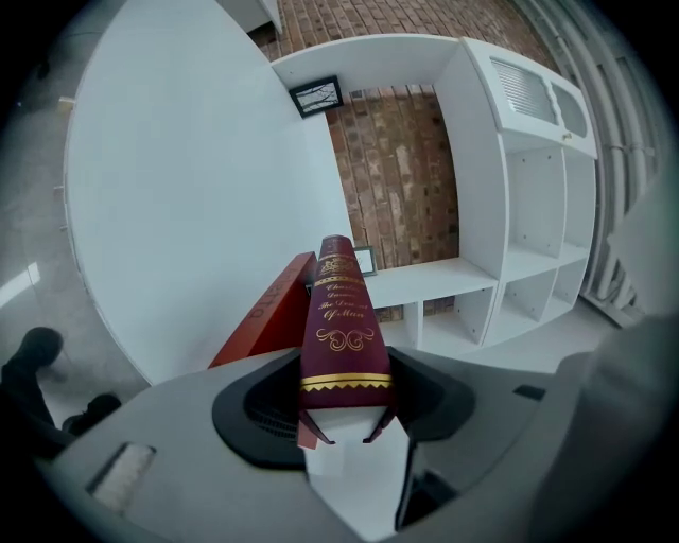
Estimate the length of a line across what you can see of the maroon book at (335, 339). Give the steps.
Physical size ≈ 5.2 cm
Opposite edges: (303, 339), (382, 339)
Size in the image = 382 - 303 = 79 px
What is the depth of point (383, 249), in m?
0.68
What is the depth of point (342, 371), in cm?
7.7
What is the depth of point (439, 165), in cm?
52.1
